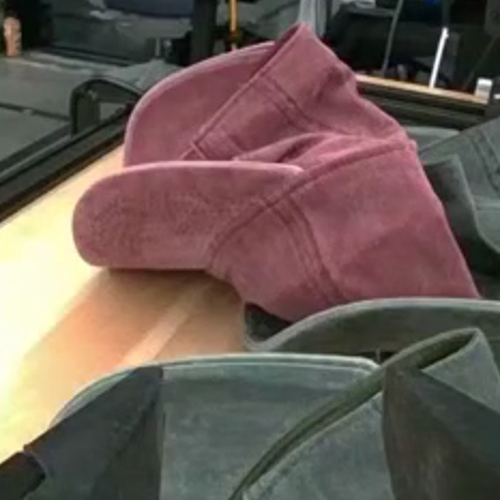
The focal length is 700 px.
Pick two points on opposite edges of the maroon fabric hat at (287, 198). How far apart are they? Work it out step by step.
Actual span ≈ 18.6 cm
Edges: (108, 266), (415, 150)
Span in pixels = √((415 - 108)² + (266 - 150)²) = 328 px
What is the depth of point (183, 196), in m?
0.370
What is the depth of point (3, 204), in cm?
49.7
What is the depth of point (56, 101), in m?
3.942
